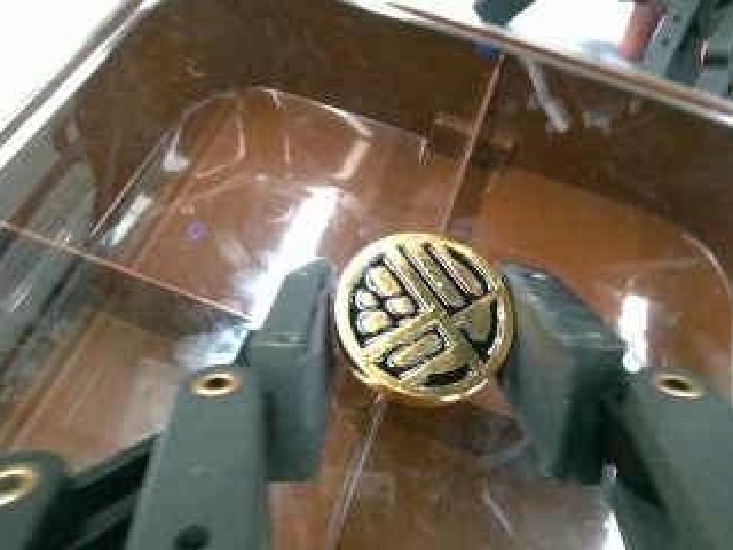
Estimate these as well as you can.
depth reading for the spot at pixel (200, 301):
0.132 m.
depth reading for the spot at pixel (690, 124):
0.174 m.
depth reading for the spot at pixel (656, 354):
0.189 m.
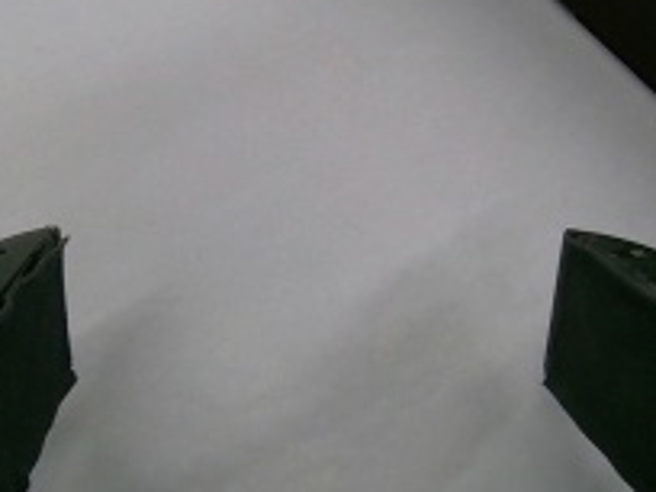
depth reading for the spot at pixel (332, 274):
0.124 m.
depth reading for the spot at pixel (85, 197):
0.125 m.
depth reading for the spot at pixel (564, 467):
0.114 m.
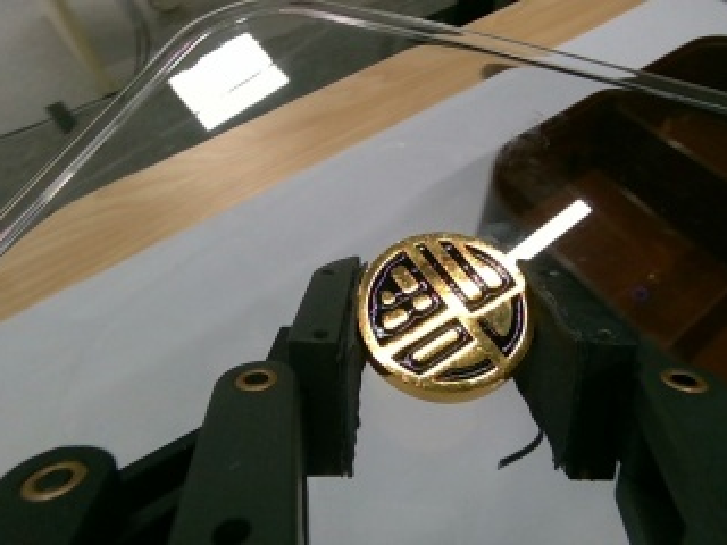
depth reading for the spot at pixel (489, 300):
0.089 m.
depth reading for the spot at pixel (380, 509):
0.226 m.
depth reading for the spot at pixel (439, 371):
0.084 m.
